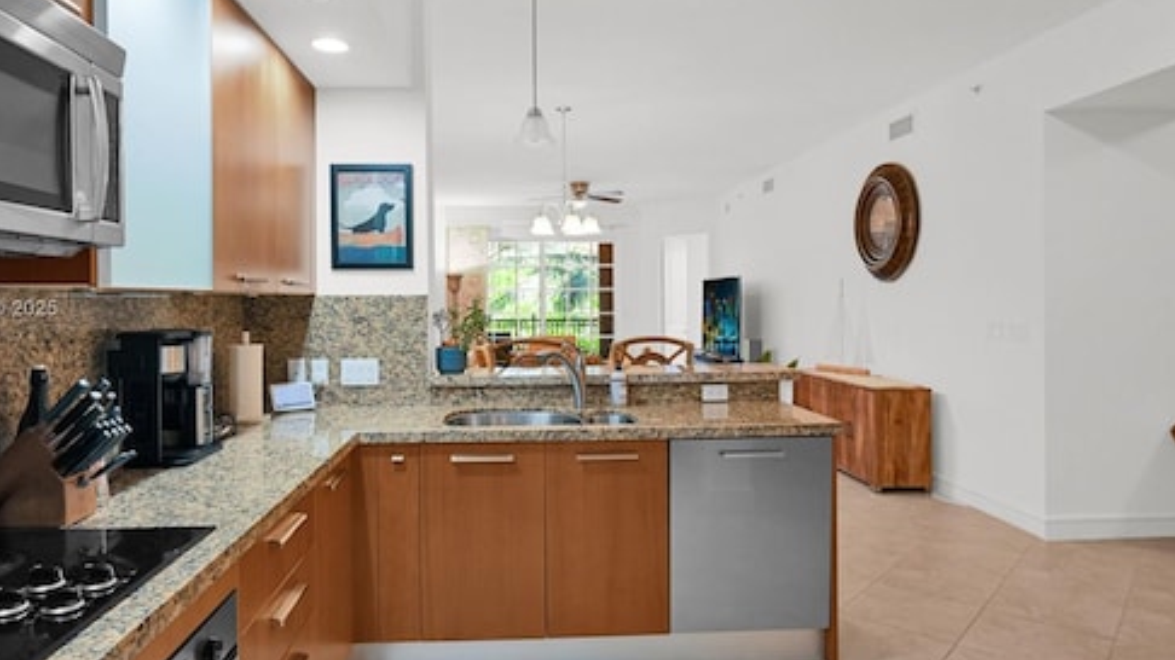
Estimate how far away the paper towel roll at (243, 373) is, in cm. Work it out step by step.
Endpoints: (245, 331), (246, 426)
Physical size ≈ 33.9 cm
Size in the image = √((246 - 245)² + (426 - 331)²) = 95 px
Focal length ≈ 730 px
Depth = focal length · physical size / size in the image = 730 · 33.9 / 95 = 260.5 cm
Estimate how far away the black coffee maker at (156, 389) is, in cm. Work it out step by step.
Endpoints: (160, 329), (160, 467)
Physical size ≈ 37.1 cm
Size in the image = 467 - 329 = 138 px
Depth = focal length · physical size / size in the image = 730 · 37.1 / 138 = 196.3 cm
